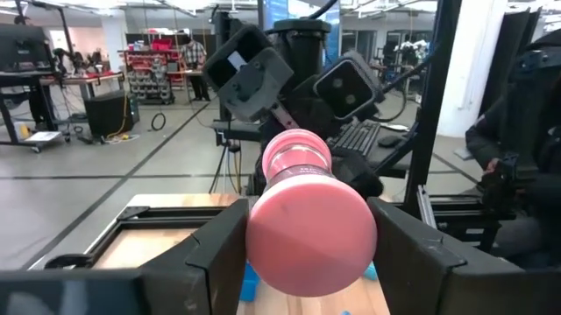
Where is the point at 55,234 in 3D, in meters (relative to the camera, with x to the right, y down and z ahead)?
(-1.645, 0.536, 2.029)

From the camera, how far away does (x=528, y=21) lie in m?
3.39

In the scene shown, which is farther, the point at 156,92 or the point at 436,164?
the point at 156,92

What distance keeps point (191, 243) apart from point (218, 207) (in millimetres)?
708

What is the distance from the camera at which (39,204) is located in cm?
239.0

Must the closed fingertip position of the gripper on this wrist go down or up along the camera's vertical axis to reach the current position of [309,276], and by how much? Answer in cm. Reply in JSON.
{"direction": "down", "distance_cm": 2.0}

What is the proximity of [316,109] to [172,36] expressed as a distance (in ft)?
18.40

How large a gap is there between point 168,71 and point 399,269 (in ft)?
19.08

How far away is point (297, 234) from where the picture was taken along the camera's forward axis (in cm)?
9.1

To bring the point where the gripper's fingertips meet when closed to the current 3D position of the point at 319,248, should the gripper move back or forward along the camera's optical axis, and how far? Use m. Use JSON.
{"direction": "back", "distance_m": 0.018}

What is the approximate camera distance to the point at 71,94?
4.27 meters

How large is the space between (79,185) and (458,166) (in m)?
3.98

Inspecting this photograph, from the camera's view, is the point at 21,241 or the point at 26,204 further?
the point at 26,204

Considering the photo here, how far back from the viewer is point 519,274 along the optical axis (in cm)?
4.6

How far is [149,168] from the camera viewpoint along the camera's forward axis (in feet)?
10.17

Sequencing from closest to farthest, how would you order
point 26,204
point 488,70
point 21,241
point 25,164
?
point 21,241 → point 26,204 → point 25,164 → point 488,70

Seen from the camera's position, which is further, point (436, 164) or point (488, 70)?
point (488, 70)

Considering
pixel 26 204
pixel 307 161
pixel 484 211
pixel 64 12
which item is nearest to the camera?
pixel 307 161

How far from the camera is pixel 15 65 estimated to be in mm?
3128

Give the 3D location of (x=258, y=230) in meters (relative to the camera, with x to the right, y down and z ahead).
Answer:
(-0.008, 0.023, 0.091)

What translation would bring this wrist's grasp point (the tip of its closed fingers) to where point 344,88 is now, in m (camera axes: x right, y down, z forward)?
(0.044, -0.083, 0.144)

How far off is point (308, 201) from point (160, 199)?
80.7cm

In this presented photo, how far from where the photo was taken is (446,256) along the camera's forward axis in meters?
0.06

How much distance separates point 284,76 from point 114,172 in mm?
3311

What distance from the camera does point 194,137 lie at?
4.06m

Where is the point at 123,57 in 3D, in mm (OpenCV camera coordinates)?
(-2782, -1791, 4892)

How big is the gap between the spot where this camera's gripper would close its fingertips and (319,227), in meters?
0.02
